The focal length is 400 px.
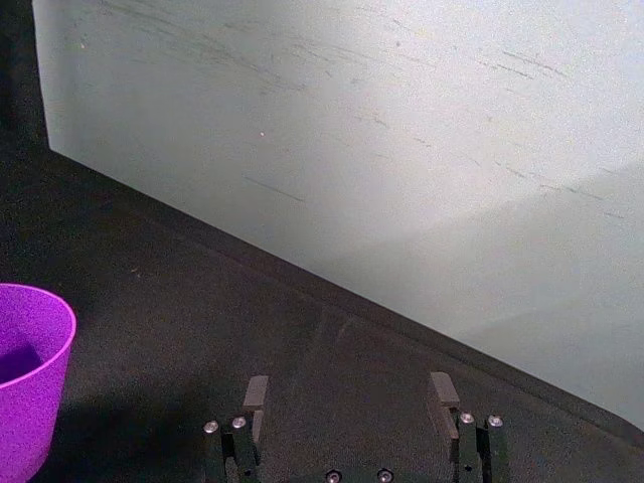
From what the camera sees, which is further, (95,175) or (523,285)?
(523,285)

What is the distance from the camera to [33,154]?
0.472 meters

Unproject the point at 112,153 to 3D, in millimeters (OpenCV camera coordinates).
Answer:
(-450, -191, 848)

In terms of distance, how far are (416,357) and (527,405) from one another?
10.9 centimetres

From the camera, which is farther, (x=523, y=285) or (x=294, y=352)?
(x=523, y=285)

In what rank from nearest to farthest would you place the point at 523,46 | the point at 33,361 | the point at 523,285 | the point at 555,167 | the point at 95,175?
1. the point at 33,361
2. the point at 95,175
3. the point at 523,46
4. the point at 555,167
5. the point at 523,285

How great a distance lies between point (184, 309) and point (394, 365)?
0.188m

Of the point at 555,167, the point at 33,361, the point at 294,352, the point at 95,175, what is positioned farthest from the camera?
the point at 555,167

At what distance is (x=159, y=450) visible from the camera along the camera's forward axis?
233 millimetres

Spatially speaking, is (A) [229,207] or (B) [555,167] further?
(A) [229,207]

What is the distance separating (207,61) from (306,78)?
18.9cm

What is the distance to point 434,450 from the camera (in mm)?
289

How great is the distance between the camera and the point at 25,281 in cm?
30.5

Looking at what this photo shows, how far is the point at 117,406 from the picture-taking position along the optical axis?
247 mm

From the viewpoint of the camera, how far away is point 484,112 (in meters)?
0.596

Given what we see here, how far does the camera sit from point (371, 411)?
0.301m

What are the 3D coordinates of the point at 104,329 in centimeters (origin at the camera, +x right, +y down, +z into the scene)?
(-16.0, 6.5, 29.1)

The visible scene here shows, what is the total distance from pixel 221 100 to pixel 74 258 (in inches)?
18.44

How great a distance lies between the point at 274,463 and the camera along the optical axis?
0.245m

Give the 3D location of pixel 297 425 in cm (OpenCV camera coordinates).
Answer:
(-1.6, 12.7, 27.3)

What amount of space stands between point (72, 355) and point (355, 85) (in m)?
0.547

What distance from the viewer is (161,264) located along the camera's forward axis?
369mm

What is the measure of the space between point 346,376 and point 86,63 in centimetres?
82.0
